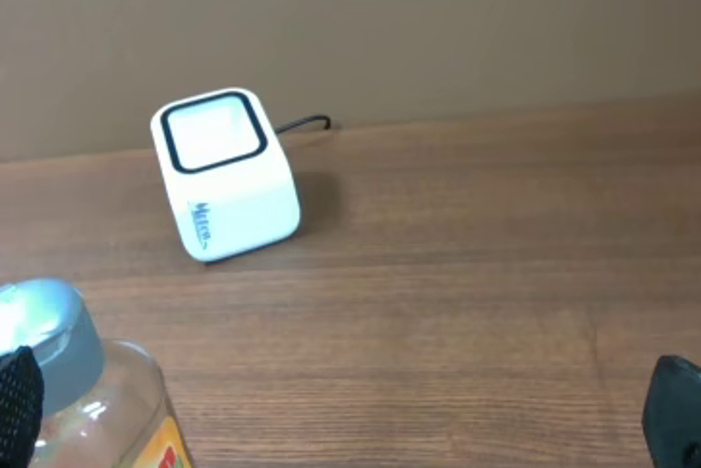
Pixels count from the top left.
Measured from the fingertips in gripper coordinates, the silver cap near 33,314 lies 3.1 inches to the left, 1.3 inches down and 2.2 inches forward.
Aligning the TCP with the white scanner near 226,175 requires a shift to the left.
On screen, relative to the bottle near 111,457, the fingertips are higher.
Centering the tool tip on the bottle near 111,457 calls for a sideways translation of 2.5 inches to the left.
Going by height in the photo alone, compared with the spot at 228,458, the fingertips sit higher.
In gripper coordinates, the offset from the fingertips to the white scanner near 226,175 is 3.4 inches to the left, 5.1 inches down and 13.1 inches forward.
